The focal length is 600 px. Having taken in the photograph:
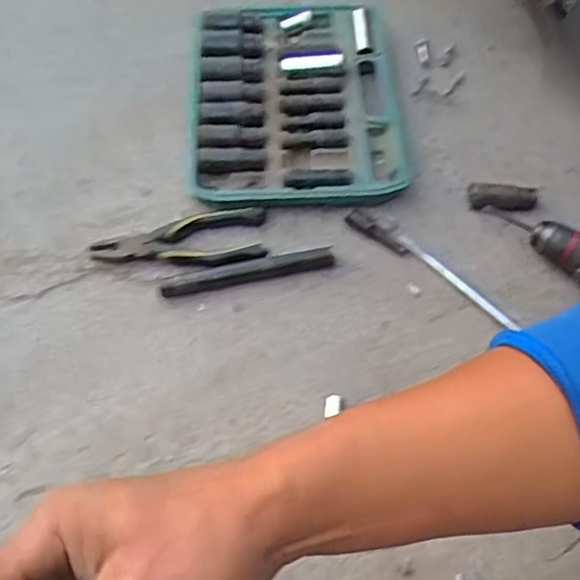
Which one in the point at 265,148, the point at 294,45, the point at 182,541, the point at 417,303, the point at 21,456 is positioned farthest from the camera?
the point at 294,45

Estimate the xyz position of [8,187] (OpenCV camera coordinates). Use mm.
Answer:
(-329, -120, 708)

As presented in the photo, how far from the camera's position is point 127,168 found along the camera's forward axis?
726 mm

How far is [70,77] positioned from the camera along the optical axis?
832mm

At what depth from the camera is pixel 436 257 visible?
656 mm

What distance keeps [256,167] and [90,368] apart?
29.0 centimetres

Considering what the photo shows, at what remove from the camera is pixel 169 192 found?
2.312 feet

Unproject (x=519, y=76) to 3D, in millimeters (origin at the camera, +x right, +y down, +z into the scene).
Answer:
(295, -275, 762)

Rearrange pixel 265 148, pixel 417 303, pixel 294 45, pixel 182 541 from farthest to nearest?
pixel 294 45 → pixel 265 148 → pixel 417 303 → pixel 182 541

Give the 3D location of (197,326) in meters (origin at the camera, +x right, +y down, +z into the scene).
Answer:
(-0.096, 0.038, 0.624)

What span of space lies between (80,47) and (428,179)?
509 millimetres

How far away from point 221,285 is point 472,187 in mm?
304

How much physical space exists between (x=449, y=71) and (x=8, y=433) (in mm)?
674

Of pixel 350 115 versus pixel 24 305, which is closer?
pixel 24 305

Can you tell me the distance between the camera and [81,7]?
875 mm

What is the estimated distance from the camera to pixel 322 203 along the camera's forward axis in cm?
67.2

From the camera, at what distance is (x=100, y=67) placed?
81.7 cm

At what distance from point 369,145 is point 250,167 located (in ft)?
0.486

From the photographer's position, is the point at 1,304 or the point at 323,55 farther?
the point at 323,55

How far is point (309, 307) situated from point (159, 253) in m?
0.173

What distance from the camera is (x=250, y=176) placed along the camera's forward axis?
69.9 centimetres

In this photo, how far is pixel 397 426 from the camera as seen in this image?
269 millimetres
